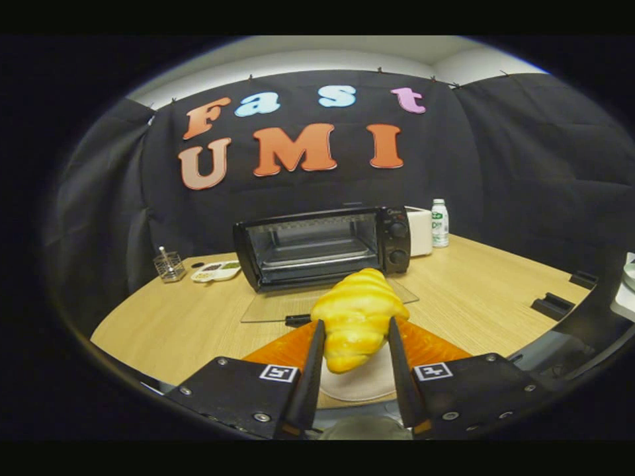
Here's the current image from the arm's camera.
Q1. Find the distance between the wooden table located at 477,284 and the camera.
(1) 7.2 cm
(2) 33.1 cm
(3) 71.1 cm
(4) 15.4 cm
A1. 2

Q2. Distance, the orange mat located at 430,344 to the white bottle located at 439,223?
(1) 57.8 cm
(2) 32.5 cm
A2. 1

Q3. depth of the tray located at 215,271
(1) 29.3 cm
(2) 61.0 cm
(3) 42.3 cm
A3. 2

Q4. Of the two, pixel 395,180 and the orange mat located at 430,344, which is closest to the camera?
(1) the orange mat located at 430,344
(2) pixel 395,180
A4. 1

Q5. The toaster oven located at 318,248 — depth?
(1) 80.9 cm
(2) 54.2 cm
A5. 2

